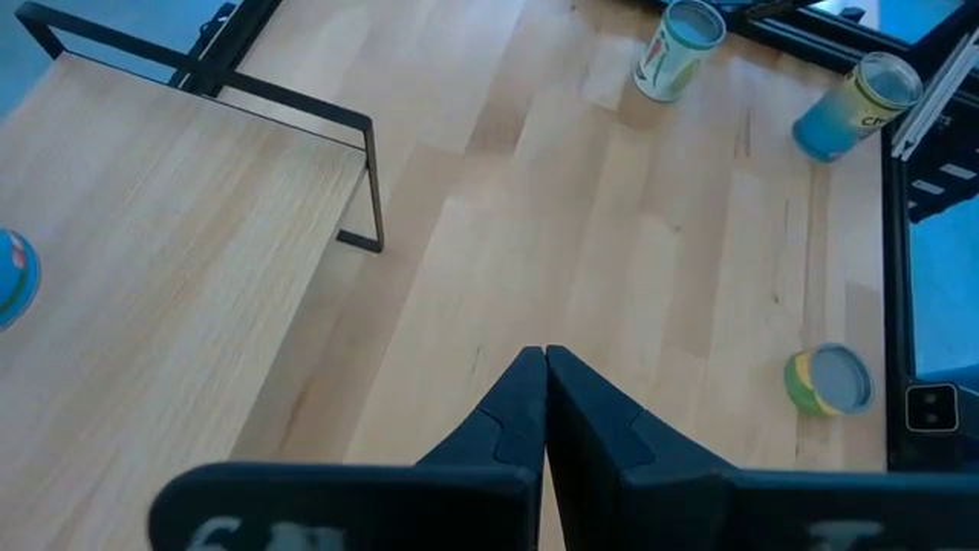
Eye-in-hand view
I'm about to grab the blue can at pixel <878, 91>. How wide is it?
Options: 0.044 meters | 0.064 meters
0.064 meters
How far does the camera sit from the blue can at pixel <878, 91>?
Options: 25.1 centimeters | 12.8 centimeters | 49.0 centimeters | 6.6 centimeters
49.0 centimeters
